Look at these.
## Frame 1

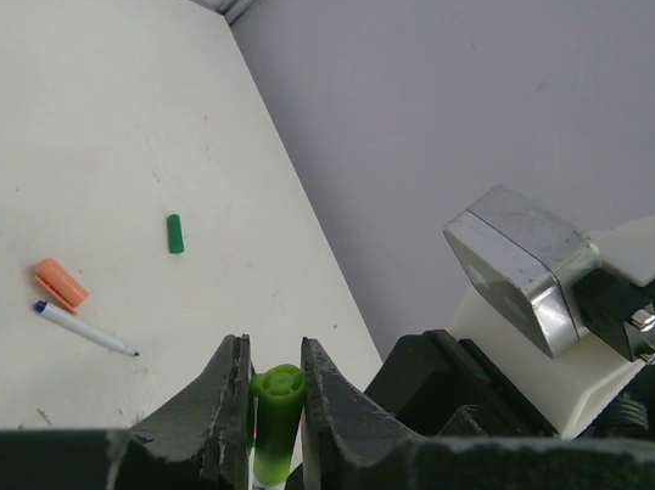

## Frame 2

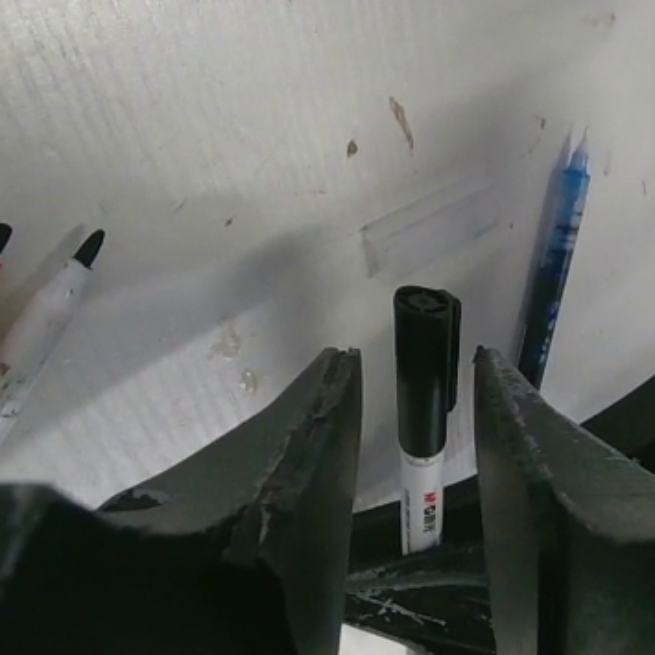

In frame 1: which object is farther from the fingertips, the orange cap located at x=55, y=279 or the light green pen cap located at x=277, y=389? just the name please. orange cap
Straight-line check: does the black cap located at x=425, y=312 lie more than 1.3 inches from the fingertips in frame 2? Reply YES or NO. NO
